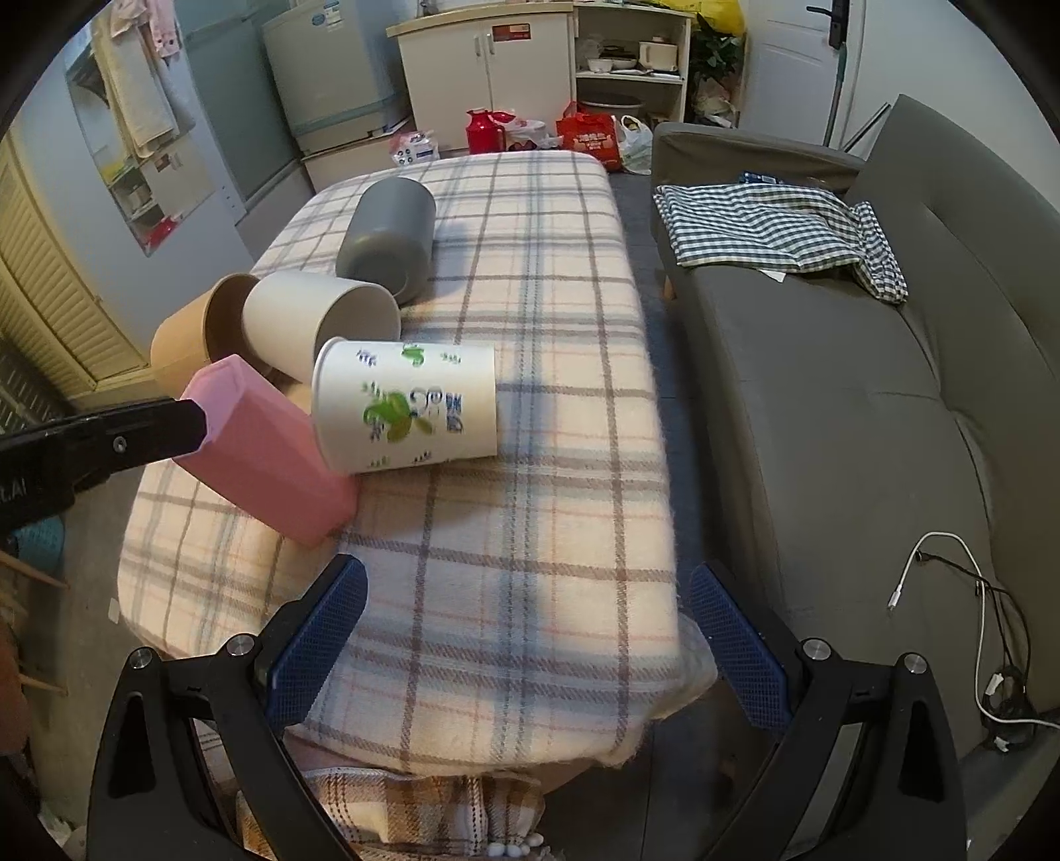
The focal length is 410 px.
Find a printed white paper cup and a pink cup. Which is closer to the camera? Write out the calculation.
Printed white paper cup: pixel (388, 405), depth ≈ 16.3 cm
Pink cup: pixel (259, 455), depth ≈ 13.9 cm
Comparison: 13.9 < 16.3
Closer to the camera: pink cup
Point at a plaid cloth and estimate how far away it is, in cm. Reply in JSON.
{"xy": [789, 228], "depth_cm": 57.2}
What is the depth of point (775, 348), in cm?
49.5
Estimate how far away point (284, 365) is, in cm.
19.8
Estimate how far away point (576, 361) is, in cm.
23.9
